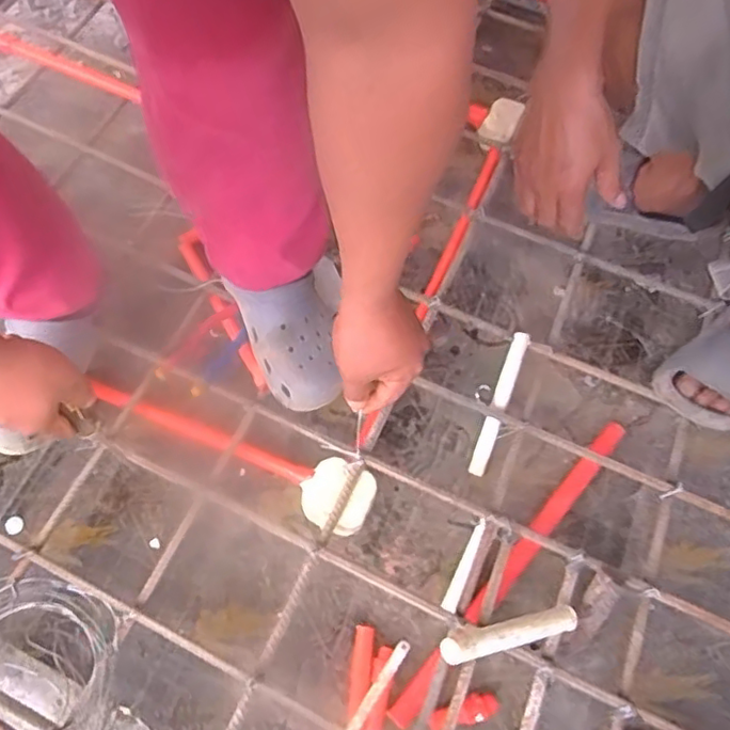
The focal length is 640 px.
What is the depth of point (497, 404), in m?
0.86
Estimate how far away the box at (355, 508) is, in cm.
84.2
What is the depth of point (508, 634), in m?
0.66
